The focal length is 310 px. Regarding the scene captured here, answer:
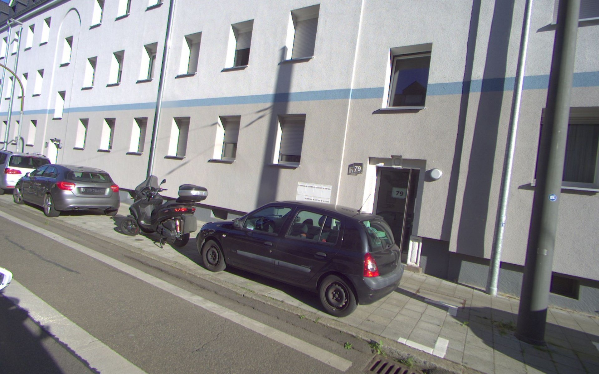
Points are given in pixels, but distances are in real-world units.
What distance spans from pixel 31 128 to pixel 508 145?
82.6ft

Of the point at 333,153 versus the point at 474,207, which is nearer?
the point at 474,207

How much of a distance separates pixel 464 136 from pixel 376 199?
2.48 metres

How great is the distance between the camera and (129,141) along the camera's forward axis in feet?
44.2

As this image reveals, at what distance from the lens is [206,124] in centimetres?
1095

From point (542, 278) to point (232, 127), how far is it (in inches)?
369

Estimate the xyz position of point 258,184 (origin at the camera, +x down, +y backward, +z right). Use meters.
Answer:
(-0.34, -9.52, -1.30)

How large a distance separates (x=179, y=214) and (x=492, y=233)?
21.4 ft

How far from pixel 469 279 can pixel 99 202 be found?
994 cm

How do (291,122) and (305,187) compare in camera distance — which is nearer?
(305,187)

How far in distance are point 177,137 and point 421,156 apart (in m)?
9.28

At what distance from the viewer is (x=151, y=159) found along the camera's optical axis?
41.1 feet

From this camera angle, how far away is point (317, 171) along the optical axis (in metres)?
8.47

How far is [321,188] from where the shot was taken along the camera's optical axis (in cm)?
840

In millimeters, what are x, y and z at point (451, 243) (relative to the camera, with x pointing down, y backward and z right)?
(1014, -6793, 3316)

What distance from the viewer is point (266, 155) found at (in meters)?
9.47

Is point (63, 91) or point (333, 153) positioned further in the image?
point (63, 91)

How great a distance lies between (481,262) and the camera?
645 centimetres

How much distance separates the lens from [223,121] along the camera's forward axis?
10.9 meters

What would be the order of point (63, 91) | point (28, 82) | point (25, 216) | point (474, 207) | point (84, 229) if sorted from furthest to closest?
point (28, 82), point (63, 91), point (25, 216), point (84, 229), point (474, 207)

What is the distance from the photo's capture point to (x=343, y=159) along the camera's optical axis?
8.14m

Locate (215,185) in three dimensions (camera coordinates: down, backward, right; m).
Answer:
(-0.34, -10.55, -2.93)

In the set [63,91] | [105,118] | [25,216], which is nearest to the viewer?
[25,216]
